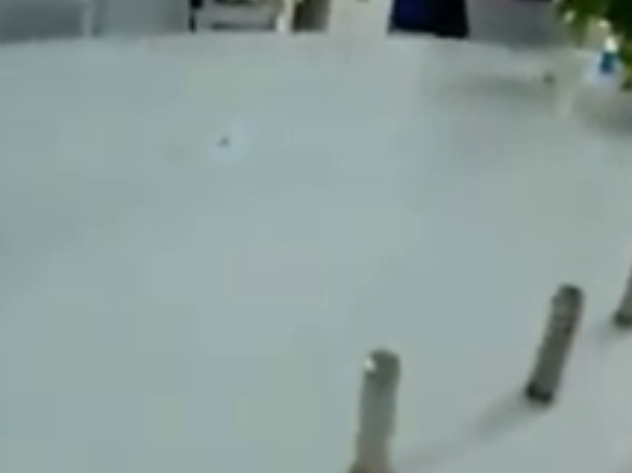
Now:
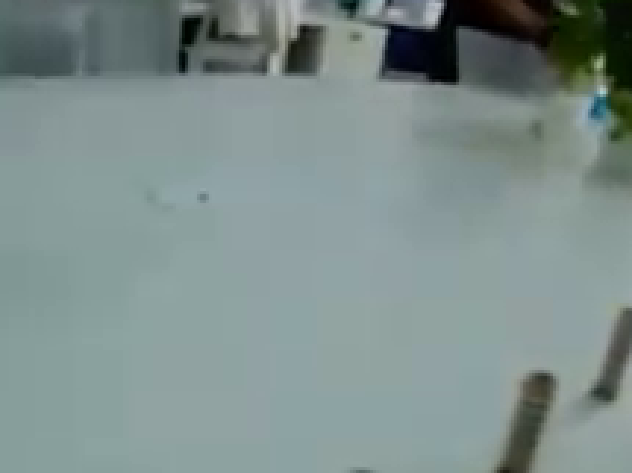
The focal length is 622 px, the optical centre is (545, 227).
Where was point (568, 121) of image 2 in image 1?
[580, 74]
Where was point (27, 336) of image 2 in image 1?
[55, 273]
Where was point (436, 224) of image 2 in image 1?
[454, 167]
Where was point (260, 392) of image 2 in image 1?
[291, 317]
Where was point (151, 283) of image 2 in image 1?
[177, 221]
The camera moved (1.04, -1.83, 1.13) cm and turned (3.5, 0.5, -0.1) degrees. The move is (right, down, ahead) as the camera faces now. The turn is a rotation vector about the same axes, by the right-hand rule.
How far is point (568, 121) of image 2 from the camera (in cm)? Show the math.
In image 1: (580, 74)
Lens distortion: small
With the camera's turn undone = (580, 74) rotated by (-3.5, -0.5, 0.1) degrees = (574, 114)
Disparity in y = 114 - 121 = -7 px, too small to triangulate
Depth by eye ≈ 100.7 cm
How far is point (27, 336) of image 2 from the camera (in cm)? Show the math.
In image 1: (55, 273)
Lens distortion: too large to triangulate
Depth by eye ≈ 24.8 cm
